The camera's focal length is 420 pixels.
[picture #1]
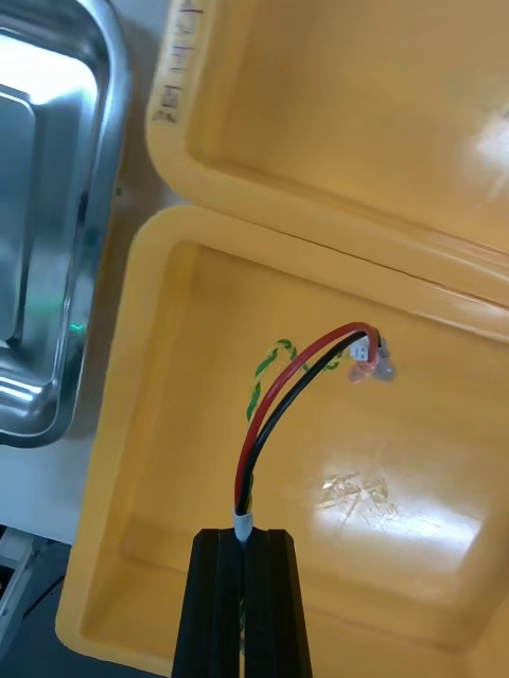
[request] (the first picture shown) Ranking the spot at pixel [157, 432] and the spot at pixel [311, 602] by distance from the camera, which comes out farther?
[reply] The spot at pixel [311, 602]
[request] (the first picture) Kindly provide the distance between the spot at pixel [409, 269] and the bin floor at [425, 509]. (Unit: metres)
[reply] 0.205m
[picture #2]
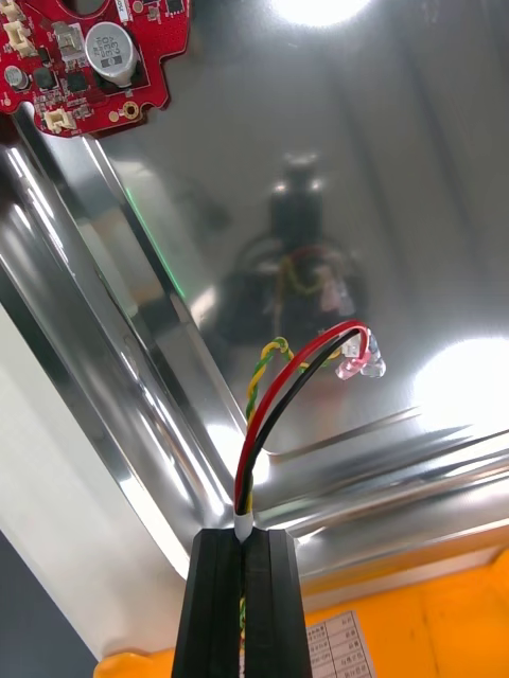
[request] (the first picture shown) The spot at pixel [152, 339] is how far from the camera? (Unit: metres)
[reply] 0.202m
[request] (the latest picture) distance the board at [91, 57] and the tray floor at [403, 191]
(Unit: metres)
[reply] 0.120m
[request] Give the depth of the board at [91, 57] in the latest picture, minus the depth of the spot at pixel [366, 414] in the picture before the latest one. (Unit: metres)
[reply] -0.138m
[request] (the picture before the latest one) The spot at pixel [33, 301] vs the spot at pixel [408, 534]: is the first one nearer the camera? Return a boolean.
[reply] True
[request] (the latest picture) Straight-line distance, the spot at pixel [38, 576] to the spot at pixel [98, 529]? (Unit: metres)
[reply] 0.059m
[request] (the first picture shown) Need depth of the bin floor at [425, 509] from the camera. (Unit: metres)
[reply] 0.299m
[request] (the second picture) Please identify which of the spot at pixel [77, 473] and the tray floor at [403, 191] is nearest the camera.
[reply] The tray floor at [403, 191]
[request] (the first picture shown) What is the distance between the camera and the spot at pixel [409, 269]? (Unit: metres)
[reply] 0.177m
